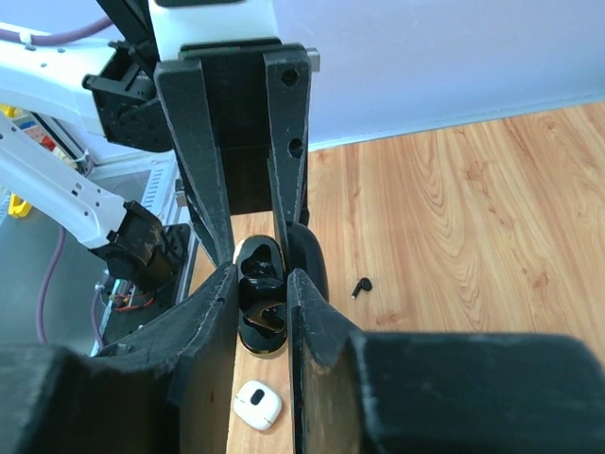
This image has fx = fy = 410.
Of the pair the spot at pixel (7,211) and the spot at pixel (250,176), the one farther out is the spot at pixel (7,211).
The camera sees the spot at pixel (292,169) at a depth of 19.5 centimeters.
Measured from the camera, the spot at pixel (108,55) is 29.7 centimeters away.
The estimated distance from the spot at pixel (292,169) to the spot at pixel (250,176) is 4.1 centimeters.
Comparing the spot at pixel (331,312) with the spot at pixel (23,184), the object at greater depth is the spot at pixel (23,184).
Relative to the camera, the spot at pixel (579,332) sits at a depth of 45.2 centimeters.
